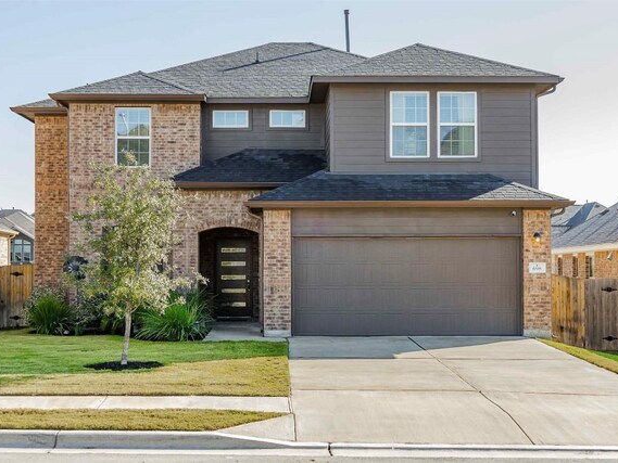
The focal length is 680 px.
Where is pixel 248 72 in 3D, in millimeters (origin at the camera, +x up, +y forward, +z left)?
(4512, 19095, 1719)

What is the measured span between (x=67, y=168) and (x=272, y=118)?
5.34 meters

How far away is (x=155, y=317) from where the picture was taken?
46.8 ft

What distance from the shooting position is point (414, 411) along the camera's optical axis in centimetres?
804

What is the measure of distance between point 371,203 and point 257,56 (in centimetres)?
820

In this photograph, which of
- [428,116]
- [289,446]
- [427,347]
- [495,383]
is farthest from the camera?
[428,116]

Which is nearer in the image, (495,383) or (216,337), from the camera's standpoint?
(495,383)

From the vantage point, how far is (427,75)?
596 inches

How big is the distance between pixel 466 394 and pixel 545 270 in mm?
6318

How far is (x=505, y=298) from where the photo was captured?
1455cm

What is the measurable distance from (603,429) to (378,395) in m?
2.71

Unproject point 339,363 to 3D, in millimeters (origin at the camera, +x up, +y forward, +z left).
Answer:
(-2179, 11130, -500)

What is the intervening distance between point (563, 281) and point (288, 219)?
6.94 meters

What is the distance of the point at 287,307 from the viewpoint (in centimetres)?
1435

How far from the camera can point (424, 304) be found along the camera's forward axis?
572 inches

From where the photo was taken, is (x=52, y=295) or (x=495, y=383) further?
(x=52, y=295)

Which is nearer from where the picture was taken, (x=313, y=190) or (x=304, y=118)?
(x=313, y=190)

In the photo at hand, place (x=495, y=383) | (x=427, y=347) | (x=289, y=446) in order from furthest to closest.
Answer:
(x=427, y=347) > (x=495, y=383) > (x=289, y=446)

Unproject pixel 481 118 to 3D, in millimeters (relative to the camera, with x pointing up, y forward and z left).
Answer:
(2581, 15489, -3945)

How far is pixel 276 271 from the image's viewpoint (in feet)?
47.1

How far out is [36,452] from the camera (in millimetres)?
6652

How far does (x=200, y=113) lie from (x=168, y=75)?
2.52 meters

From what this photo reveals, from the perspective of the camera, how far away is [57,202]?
716 inches
